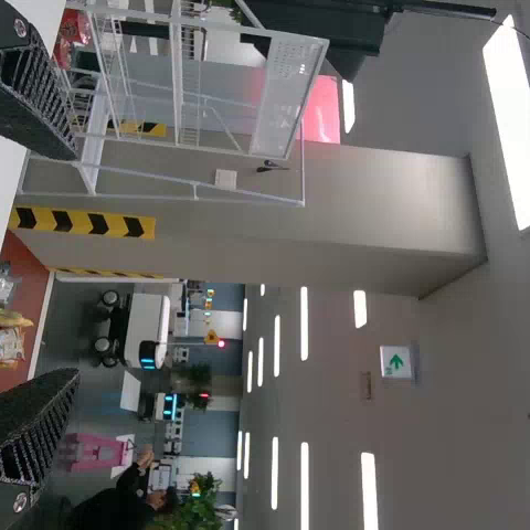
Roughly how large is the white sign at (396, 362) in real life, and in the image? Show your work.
True size ≈ 23.2 cm
Endpoints: (396, 346), (396, 378)
Apparent size = 378 - 346 = 32 px
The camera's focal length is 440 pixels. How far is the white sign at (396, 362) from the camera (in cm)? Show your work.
Depth = focal length * true size / apparent size = 440 * 23.2 / 32 = 319.0 cm
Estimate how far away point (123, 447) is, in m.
4.238
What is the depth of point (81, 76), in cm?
240.8
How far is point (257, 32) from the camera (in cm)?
144.5
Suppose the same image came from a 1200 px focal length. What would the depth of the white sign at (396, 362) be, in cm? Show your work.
Depth = focal length * true size / apparent size = 1200 * 23.2 / 32 = 870.0 cm
